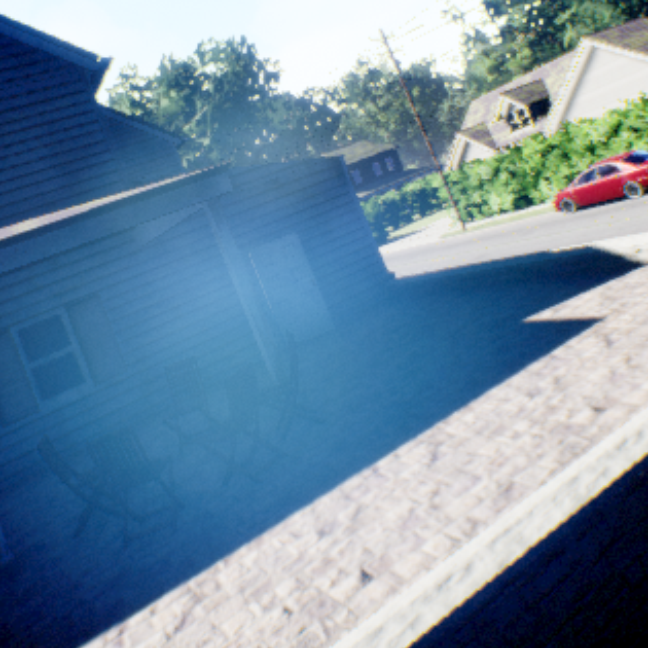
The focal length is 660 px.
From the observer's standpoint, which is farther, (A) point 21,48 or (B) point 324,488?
(A) point 21,48

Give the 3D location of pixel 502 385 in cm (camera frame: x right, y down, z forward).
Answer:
(183, 57, 736)

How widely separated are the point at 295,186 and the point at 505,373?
833 cm

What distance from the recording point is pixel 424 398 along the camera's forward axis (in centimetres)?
791

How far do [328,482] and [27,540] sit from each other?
4.25 meters

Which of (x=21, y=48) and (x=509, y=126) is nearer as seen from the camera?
(x=21, y=48)

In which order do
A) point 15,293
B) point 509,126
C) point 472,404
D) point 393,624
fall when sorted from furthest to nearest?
point 509,126, point 15,293, point 472,404, point 393,624

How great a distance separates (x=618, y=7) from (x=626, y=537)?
294 feet

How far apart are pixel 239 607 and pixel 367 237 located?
11344 millimetres

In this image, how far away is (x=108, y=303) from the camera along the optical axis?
1267cm

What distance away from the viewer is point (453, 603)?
3771mm

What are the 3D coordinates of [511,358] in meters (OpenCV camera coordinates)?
(2.12, 0.33, 8.08)

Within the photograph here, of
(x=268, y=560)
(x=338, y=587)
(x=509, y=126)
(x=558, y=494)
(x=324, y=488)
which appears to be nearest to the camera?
(x=558, y=494)

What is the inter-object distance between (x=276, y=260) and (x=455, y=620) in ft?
35.8

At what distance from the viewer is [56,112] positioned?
40.1ft

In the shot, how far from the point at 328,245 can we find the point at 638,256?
6752mm

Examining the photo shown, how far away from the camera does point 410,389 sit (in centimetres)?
840

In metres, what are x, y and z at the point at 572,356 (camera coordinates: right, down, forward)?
(2.57, 0.27, 7.39)

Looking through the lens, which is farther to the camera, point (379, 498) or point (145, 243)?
point (145, 243)

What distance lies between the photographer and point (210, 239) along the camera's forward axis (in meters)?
13.7

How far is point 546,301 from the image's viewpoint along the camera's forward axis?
32.7ft

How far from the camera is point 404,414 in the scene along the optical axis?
7.64m

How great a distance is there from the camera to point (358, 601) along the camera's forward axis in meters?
4.63
